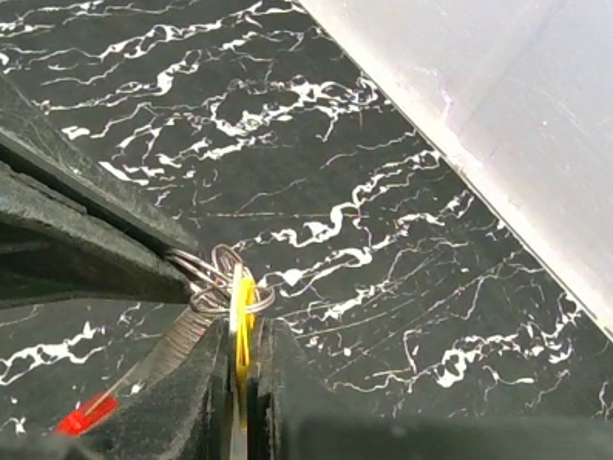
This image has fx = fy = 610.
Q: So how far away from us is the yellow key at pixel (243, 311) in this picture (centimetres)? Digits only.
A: 11.8
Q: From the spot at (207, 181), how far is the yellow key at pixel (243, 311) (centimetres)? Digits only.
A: 44.9
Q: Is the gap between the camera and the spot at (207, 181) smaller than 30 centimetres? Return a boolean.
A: false
